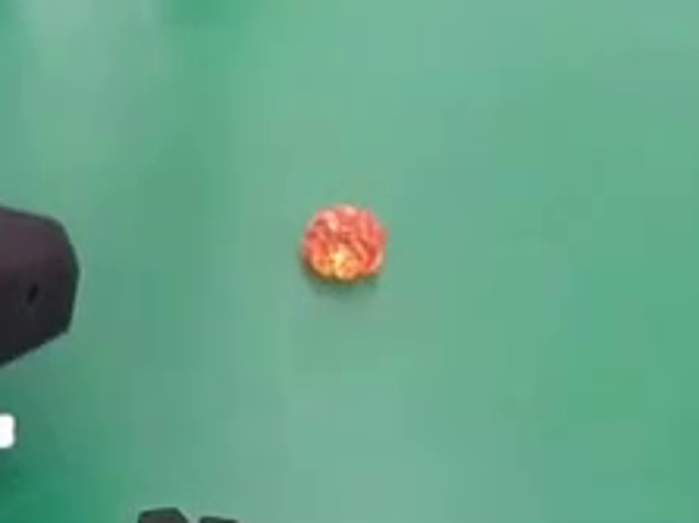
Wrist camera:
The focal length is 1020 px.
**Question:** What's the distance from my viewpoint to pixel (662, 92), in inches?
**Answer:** 14.9 inches

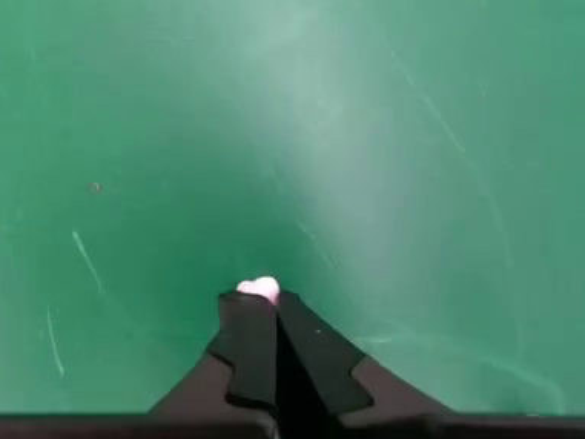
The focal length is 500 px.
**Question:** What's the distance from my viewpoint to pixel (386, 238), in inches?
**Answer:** 3.9 inches

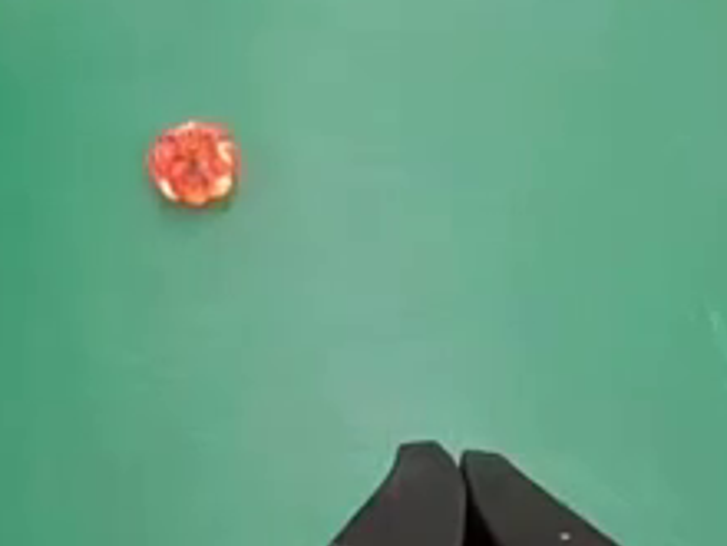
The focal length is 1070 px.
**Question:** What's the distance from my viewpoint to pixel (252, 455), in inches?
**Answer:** 9.7 inches

